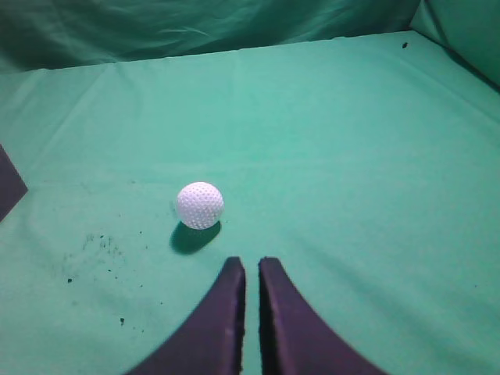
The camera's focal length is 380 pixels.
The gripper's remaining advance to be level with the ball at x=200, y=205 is 17.0 centimetres.
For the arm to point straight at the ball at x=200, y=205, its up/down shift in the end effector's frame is 7.7 centimetres down.
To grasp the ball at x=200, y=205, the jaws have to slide left.
